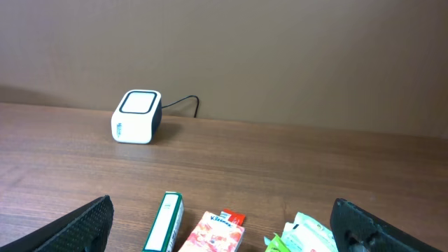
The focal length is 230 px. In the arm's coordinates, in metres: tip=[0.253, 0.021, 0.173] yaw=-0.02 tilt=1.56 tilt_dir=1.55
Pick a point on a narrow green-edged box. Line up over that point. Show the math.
Narrow green-edged box: at (161, 239)
Going straight down, the gripper lands: below the image
Offset right in the image ~ -0.061 m
Offset up in the image ~ 0.103 m
Image right, in the arm's axes = (cos(yaw), sin(yaw)) = (cos(-0.02), sin(-0.02)) = (1.000, -0.020)
Image up, in the arm's axes = (-sin(yaw), cos(yaw)) = (0.020, 1.000)
Move = offset right * image right + offset up * image up = -0.061 * (1.000, -0.020) + 0.103 * (0.020, 1.000) = (-0.059, 0.104) m
Goal = tip + move = (0.253, 0.021) + (-0.059, 0.104) = (0.194, 0.125) m
Distance to move = sqrt((-0.059)**2 + 0.104**2) = 0.120 m
Lined up before the move (within 0.02 m)? 0.120 >= 0.02, so no
